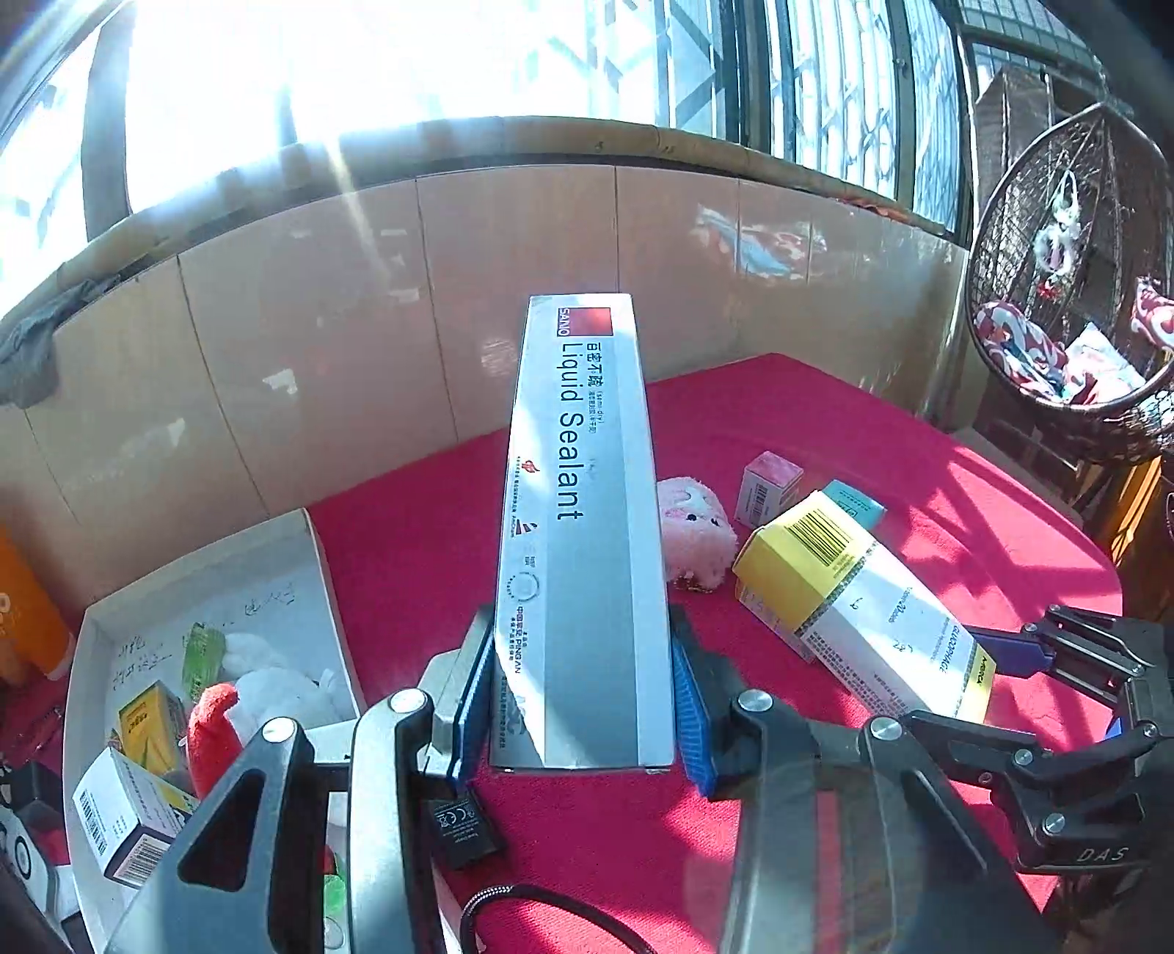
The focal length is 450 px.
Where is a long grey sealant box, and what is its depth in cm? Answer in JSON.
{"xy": [580, 543], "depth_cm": 11.2}
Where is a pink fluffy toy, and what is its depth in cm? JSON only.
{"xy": [695, 531], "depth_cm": 25.8}
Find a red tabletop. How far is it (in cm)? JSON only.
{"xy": [842, 425], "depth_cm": 42.0}
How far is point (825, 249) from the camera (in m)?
0.591
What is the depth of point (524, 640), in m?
0.100
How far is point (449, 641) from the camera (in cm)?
25.2
